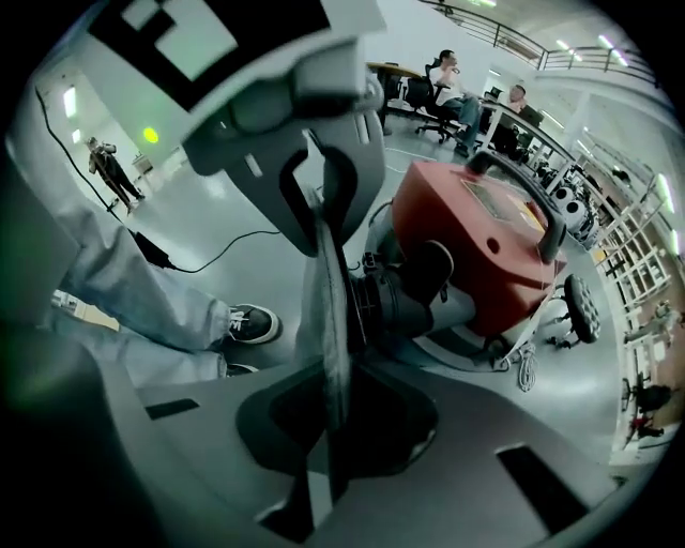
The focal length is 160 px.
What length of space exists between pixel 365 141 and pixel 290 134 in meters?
0.04

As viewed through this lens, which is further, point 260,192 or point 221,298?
point 221,298

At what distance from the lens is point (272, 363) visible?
0.41 meters

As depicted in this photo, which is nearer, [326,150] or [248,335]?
[326,150]

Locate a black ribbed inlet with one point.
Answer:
(411,289)

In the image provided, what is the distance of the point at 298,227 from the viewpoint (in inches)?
3.91

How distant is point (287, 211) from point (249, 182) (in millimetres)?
26

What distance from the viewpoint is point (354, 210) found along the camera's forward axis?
98mm

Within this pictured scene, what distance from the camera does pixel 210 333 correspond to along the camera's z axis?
0.34 metres

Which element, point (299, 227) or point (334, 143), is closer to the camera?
point (334, 143)

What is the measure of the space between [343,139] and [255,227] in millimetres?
709

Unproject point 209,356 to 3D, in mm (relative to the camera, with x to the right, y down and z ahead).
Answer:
(-360, 226, 329)

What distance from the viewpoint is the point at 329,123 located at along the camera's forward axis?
0.204ft

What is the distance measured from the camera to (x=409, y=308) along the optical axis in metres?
0.10

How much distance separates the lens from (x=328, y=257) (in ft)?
0.34

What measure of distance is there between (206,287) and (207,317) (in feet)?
0.81

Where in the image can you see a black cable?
(213, 260)

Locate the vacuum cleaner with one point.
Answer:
(482,240)

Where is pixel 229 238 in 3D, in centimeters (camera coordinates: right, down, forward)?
(-50.6, -15.2, 62.3)

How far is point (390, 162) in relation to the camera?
1.01m
